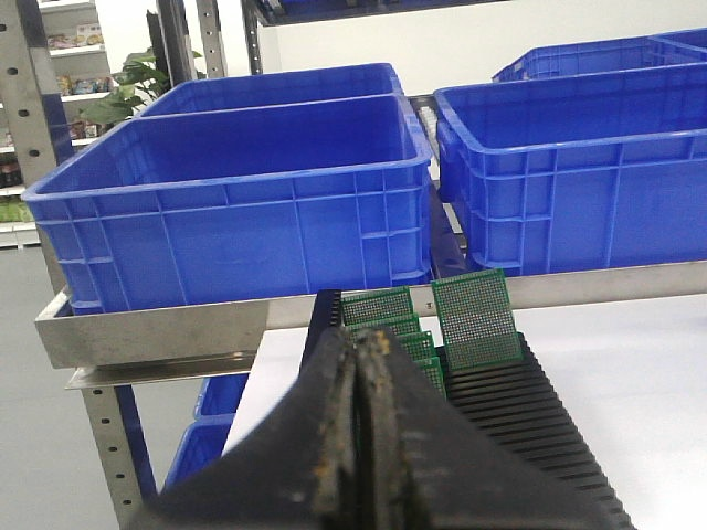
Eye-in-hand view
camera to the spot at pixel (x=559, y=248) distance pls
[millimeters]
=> About 588 mm.
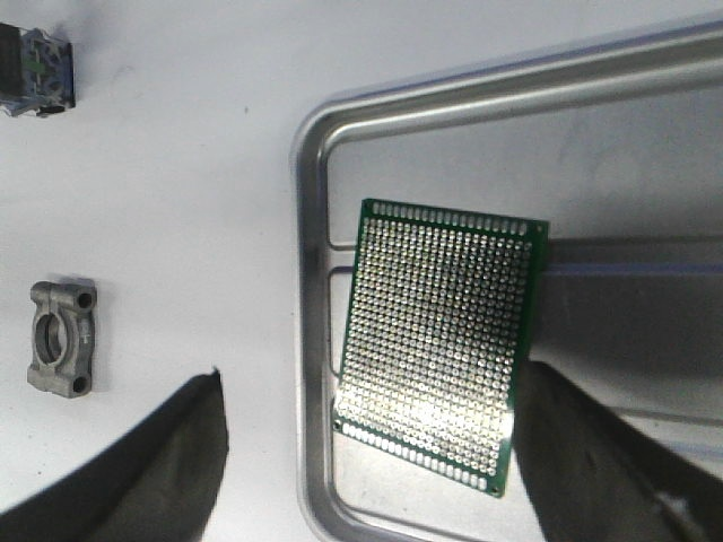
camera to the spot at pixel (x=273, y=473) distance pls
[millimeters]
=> About 211 mm.
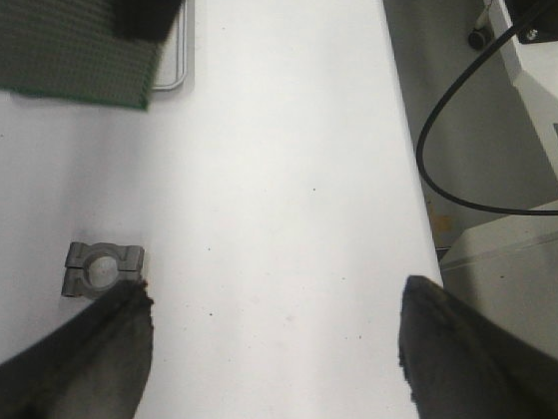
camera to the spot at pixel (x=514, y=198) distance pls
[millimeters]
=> About 1181 mm.
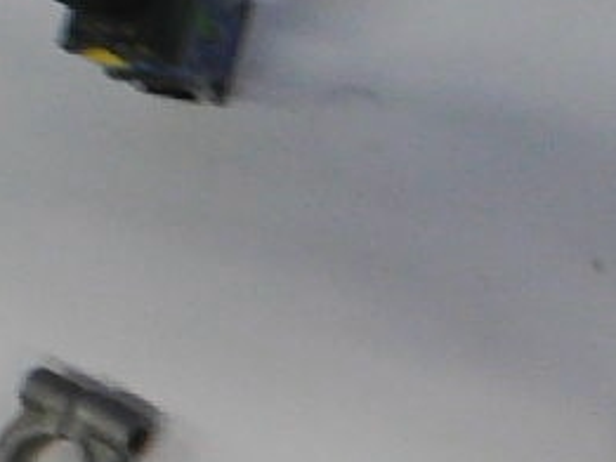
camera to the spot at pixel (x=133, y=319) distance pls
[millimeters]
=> About 319 mm.
